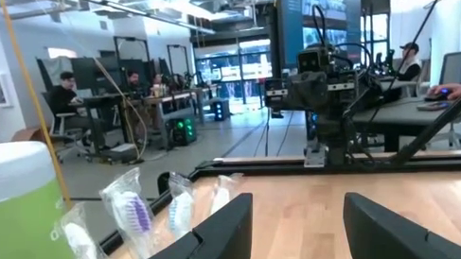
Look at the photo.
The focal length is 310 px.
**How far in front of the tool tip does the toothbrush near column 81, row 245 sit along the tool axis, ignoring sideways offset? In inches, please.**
roughly 3.7 inches

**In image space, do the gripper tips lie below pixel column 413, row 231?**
no

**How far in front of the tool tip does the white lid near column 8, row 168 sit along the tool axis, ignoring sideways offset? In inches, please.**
roughly 4.5 inches

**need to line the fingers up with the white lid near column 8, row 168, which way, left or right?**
left

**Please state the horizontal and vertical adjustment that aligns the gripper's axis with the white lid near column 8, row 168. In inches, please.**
left: 8.2 inches, down: 1.4 inches

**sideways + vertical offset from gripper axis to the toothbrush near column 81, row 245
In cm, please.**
left: 15.2 centimeters, down: 9.1 centimeters

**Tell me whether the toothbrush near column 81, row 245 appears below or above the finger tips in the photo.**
below

